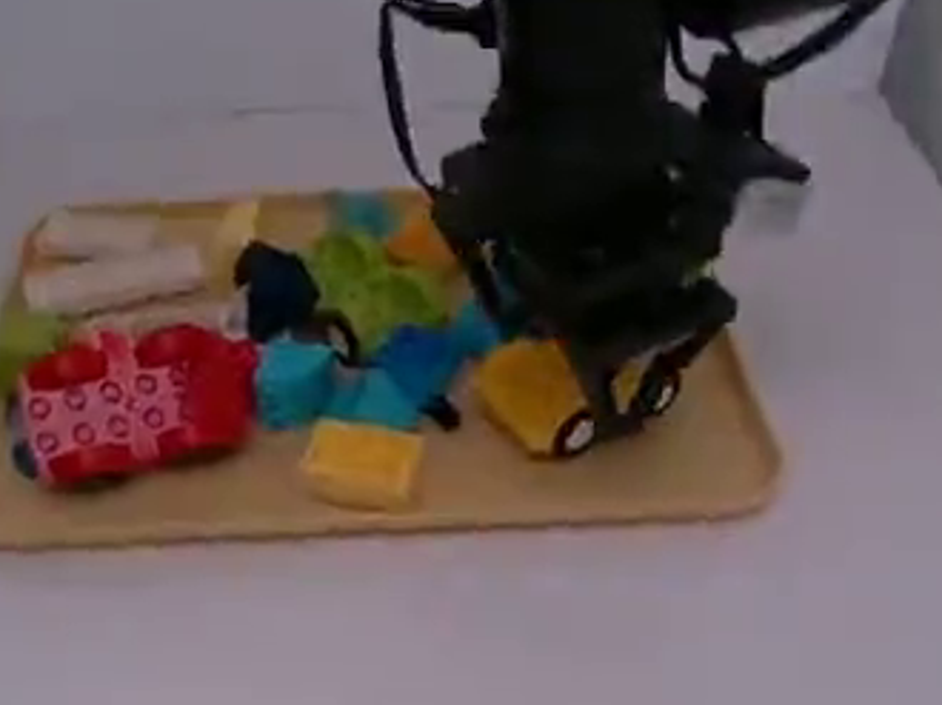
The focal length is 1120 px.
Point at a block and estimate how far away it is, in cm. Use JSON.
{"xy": [358, 466], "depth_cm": 49.1}
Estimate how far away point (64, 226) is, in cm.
65.3
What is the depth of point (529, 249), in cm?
41.7
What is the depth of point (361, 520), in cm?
49.4
